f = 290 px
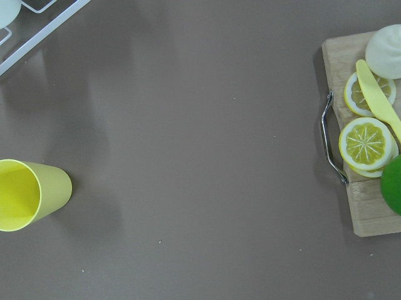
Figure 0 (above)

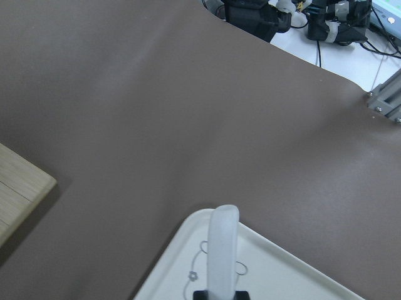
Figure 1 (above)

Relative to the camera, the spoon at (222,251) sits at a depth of 0.152 m.
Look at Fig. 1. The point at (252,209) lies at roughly 0.351 m from the camera.
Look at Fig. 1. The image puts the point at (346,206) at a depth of 0.366 m.
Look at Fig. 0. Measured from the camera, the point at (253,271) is 0.359 m away.
